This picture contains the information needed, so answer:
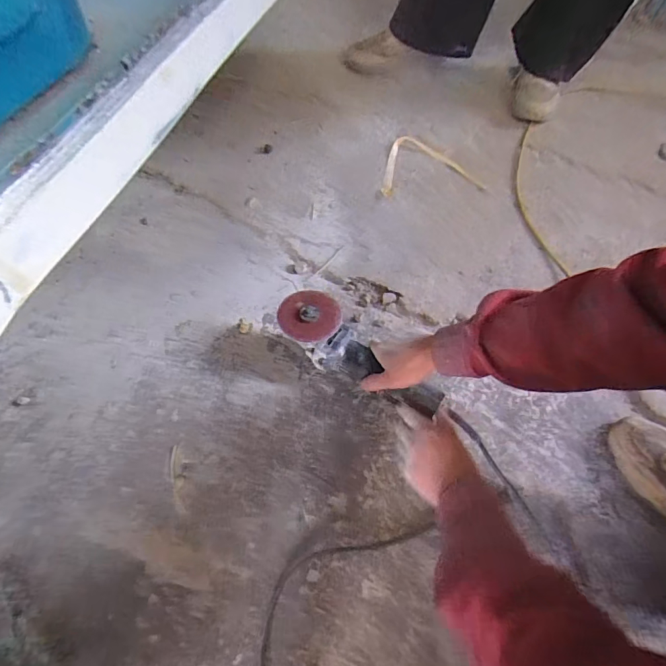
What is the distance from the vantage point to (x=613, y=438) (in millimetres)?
636

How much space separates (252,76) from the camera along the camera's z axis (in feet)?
3.755

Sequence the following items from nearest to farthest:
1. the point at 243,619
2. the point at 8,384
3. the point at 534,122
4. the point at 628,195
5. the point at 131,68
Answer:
the point at 131,68 < the point at 243,619 < the point at 8,384 < the point at 628,195 < the point at 534,122

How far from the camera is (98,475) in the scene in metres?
0.595

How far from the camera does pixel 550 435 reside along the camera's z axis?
661 millimetres

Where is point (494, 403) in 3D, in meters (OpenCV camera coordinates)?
(0.261, 0.114, 0.684)

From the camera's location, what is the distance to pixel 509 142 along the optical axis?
1.015m

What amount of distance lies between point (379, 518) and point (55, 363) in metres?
0.564

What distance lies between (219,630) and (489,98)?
4.163 feet

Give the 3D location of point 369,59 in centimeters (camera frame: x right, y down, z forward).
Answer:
(9.3, -69.2, 107.2)

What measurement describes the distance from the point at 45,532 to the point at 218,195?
0.669 metres

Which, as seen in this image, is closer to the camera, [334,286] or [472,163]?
[334,286]

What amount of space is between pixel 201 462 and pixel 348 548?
23.7cm

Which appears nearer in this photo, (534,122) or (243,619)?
(243,619)

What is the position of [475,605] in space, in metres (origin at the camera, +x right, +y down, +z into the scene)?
(0.111, 0.213, 0.330)

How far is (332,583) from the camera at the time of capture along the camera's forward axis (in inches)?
21.08

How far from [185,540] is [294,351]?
31.7 centimetres

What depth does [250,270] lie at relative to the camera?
810mm

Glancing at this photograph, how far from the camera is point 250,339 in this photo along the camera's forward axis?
728 mm

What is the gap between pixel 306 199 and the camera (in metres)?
0.887

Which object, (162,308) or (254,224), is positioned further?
(254,224)

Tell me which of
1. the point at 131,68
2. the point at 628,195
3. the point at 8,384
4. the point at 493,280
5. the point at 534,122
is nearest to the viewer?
the point at 131,68

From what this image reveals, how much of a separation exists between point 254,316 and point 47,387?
0.342m
